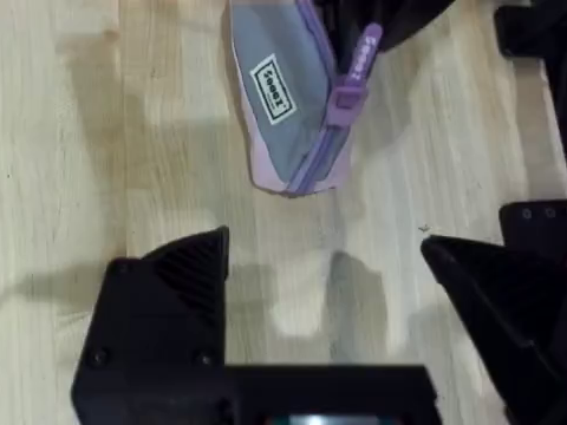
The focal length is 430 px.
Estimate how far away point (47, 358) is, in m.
0.276
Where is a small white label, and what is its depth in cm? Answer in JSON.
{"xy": [277, 100], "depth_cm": 27.4}
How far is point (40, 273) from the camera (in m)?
0.285
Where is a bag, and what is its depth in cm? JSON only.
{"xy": [302, 78], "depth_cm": 25.5}
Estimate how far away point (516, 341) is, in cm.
14.7
